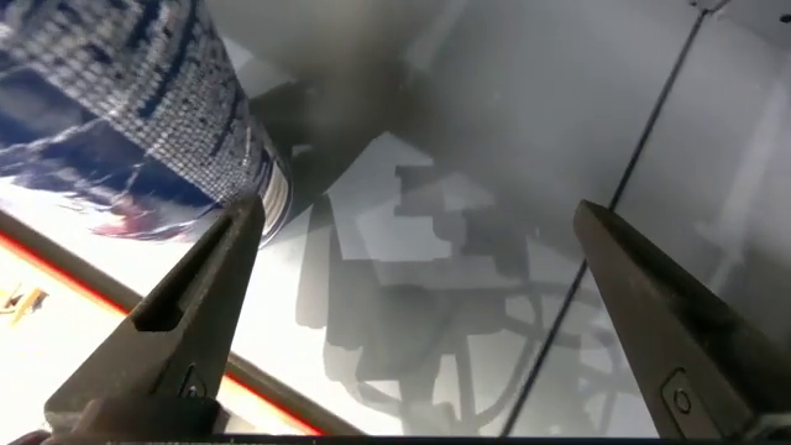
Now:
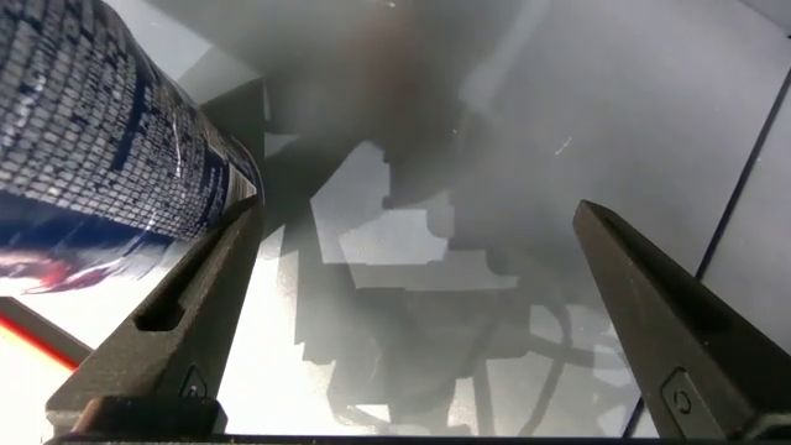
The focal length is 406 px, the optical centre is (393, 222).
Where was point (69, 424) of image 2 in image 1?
on the gripper
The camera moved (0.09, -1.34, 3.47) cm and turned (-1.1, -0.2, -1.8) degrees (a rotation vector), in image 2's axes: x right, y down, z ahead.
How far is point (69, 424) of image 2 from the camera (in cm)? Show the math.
Same point in image 1: it moves with the camera, so can't triangulate
Depth by eye ≈ 6.1 cm
